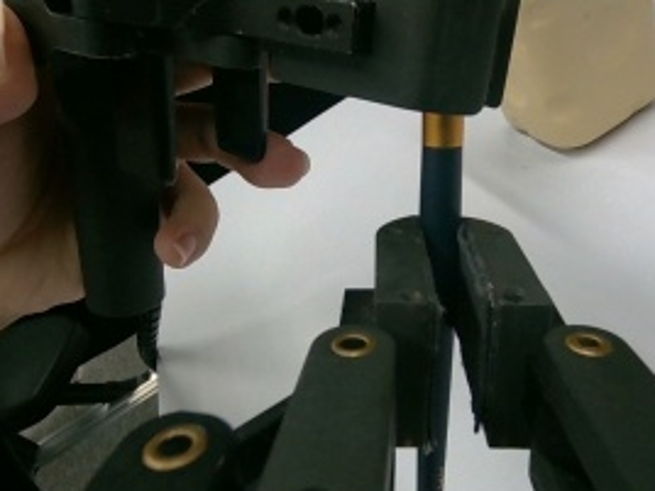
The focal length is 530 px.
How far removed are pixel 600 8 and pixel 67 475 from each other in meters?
1.507

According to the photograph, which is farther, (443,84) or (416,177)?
(416,177)

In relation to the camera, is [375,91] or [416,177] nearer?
[375,91]

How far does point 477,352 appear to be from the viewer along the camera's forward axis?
0.247 feet

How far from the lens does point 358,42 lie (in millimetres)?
83

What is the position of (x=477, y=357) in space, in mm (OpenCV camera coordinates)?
(22, 16, 75)

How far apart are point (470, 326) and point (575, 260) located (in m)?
0.198

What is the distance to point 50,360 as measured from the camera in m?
0.386

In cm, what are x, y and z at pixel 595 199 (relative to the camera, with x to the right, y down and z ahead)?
(14.5, -2.5, 27.2)

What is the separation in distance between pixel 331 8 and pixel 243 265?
1.091 feet

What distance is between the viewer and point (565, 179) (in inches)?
11.59

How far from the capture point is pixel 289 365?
11.92 inches

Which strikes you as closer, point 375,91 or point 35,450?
point 375,91

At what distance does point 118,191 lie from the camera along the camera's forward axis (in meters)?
0.163

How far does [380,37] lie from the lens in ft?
0.271

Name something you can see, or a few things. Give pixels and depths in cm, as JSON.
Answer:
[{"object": "cream cup", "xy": [585, 47], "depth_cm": 26.3}]

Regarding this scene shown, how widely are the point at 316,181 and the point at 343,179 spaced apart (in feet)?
0.095

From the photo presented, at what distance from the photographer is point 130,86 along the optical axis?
4.90 inches
